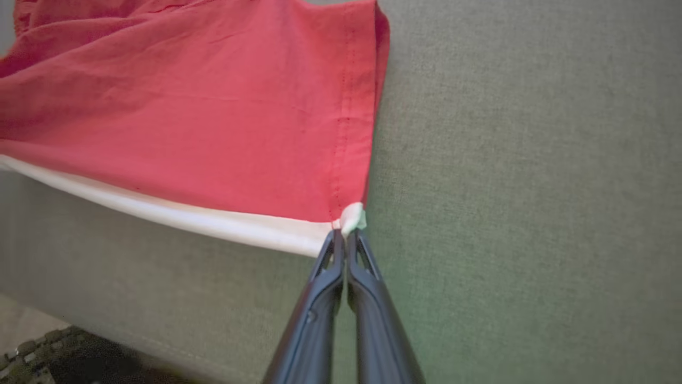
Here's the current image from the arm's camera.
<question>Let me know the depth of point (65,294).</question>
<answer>0.176 m</answer>
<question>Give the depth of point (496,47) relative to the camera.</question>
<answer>0.174 m</answer>
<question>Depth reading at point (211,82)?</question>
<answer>0.177 m</answer>
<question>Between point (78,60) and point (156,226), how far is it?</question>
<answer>0.141 m</answer>
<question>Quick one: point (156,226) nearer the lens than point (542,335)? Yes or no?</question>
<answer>no</answer>
